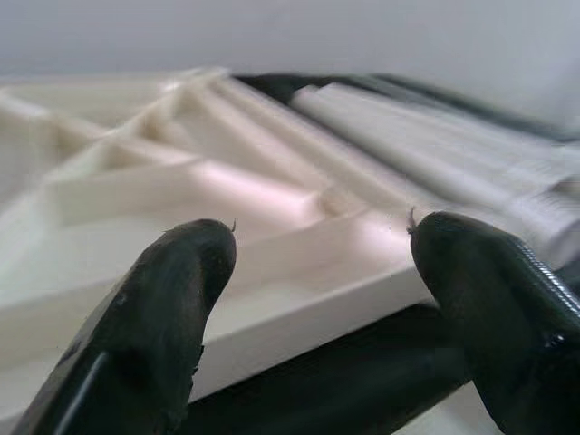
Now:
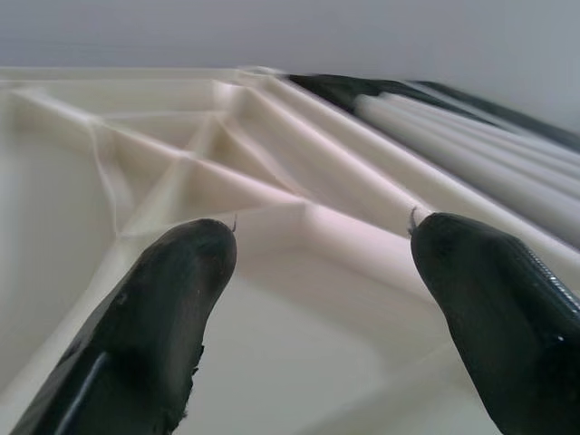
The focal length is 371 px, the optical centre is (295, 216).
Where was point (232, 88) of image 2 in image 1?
[173, 88]
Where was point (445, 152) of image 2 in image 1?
[352, 128]
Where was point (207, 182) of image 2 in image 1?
[124, 151]
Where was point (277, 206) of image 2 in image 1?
[175, 164]
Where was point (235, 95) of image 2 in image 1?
[177, 91]
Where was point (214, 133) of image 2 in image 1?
[144, 119]
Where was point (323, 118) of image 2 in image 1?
[249, 105]
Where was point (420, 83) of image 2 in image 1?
[367, 79]
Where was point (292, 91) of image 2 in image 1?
[229, 86]
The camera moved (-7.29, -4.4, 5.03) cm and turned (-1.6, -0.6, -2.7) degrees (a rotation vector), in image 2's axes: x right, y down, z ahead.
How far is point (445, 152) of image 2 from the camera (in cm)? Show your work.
Same point in image 1: (352, 128)
Lens distortion: small
Corrected for the turn = (352, 128) rotated by (1.6, 0.6, 2.7) degrees = (361, 120)
Shift in x = 361 - 445 = -84 px
Pixels from centre = 361 - 295 = 66 px
Depth = (focal length * move right - pixels from centre * move ahead) / shift = (371 * (-7.29) - 66 * 5.03) / (-84) = (-2704.59 - 331.98) / (-84) = -3036.57 / (-84) = 36.1 cm
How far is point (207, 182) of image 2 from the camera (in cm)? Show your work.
Same point in image 1: (124, 151)
Lens distortion: small
Corrected for the turn = (124, 151) rotated by (1.6, 0.6, 2.7) degrees = (131, 133)
Shift in x = 131 - 207 = -76 px
Pixels from centre = 131 - 295 = -164 px
Depth = (focal length * move right - pixels from centre * move ahead) / shift = (371 * (-7.29) - (-164) * 5.03) / (-76) = (-2704.59 - (-824.92)) / (-76) = -1879.67 / (-76) = 24.7 cm
